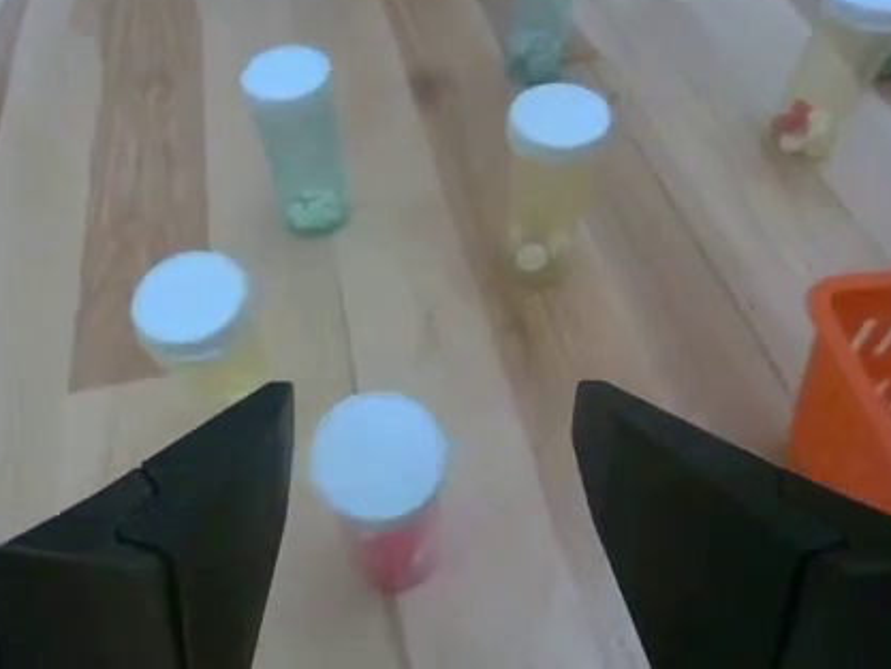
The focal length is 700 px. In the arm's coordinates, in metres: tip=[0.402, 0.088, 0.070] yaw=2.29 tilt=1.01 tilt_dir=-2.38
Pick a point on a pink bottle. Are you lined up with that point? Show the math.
Pink bottle: at (379, 488)
Where the gripper would land if lowered straight down: (435, 467)
Gap right in the image ≈ -0.010 m
Gap up in the image ≈ -0.003 m
Image right, in the arm's axes = (cos(yaw), sin(yaw)) = (cos(2.29), sin(2.29)) = (-0.659, 0.752)
Image up, in the arm's axes = (-sin(yaw), cos(yaw)) = (-0.752, -0.659)
Move = gap right × image right + gap up × image up = -0.010 × (-0.659, 0.752) + (-0.003) × (-0.752, -0.659) = (0.009, -0.006) m
New position = tip + move = (0.402, 0.088) + (0.009, -0.006) = (0.411, 0.082) m
Length of the move = √(0.009² + (-0.006)²) = 0.011 m
Lined up (within 0.02 m)? 0.011 < 0.02, so yes
